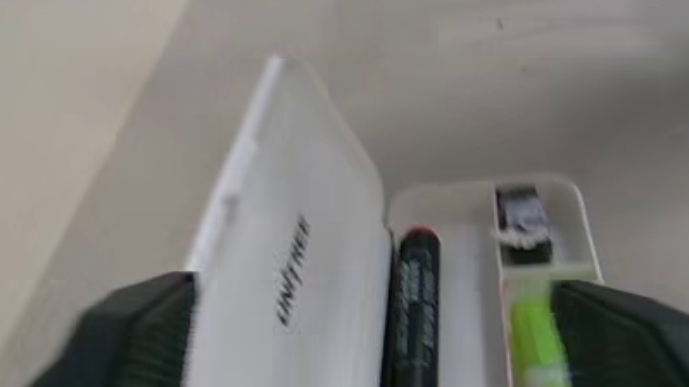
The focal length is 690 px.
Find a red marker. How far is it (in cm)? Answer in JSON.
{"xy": [413, 356], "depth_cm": 24.6}
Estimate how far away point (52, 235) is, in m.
0.39
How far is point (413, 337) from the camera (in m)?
0.25
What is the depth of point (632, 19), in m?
0.44
